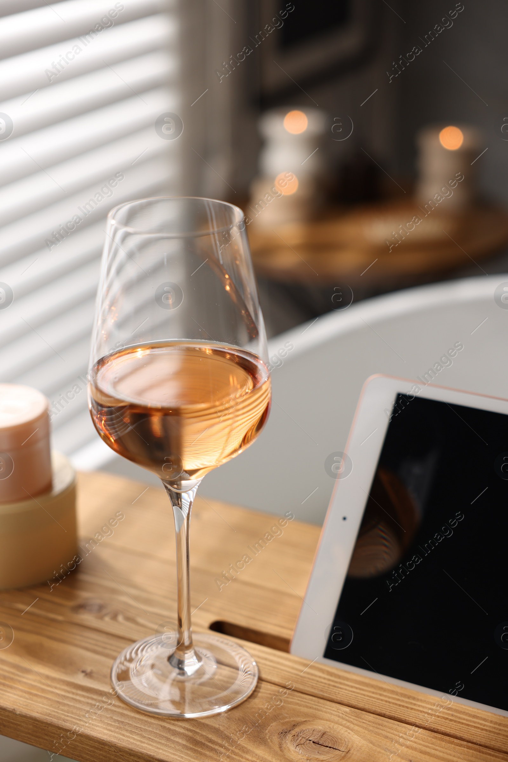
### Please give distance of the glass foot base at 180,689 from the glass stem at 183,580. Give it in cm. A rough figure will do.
5

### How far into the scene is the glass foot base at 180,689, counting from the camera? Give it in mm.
557

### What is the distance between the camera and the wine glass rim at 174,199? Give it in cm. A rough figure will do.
55

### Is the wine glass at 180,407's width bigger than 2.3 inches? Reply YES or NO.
YES.

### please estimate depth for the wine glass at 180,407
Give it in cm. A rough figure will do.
52

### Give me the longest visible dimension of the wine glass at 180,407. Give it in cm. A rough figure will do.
23

